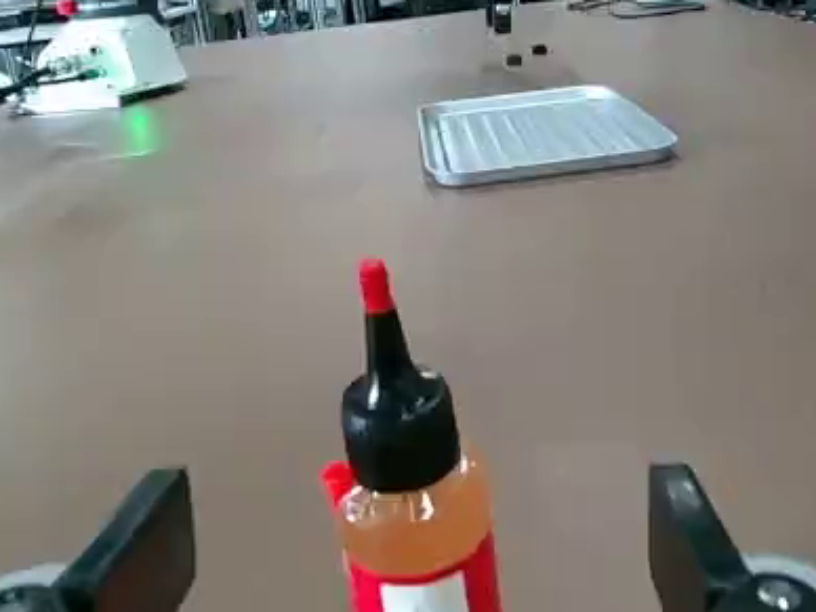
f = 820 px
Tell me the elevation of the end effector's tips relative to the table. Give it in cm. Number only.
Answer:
9.1
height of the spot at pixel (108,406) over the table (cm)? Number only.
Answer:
0.0
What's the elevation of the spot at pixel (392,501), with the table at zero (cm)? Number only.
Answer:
8.6
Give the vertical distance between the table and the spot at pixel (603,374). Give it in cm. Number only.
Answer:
0.0
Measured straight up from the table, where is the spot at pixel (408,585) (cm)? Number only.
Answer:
7.0
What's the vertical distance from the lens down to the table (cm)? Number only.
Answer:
18.9
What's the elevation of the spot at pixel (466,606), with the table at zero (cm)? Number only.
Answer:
6.0
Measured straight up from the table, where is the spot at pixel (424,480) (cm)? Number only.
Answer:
8.9
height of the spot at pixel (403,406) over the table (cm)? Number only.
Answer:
10.4
